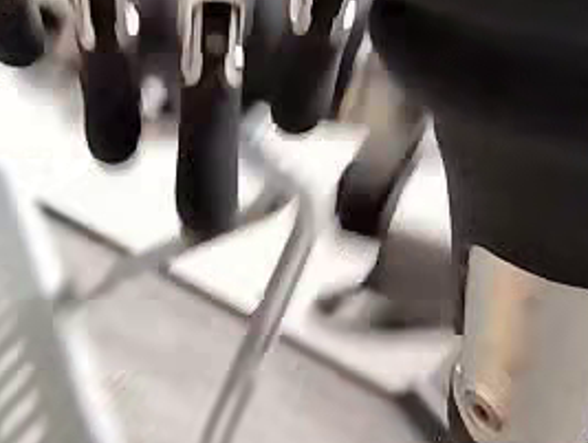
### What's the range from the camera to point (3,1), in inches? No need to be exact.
6 in

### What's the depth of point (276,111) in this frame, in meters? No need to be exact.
0.21 m

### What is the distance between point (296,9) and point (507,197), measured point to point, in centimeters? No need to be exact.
9 cm

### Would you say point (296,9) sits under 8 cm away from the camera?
no

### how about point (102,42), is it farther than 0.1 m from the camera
yes

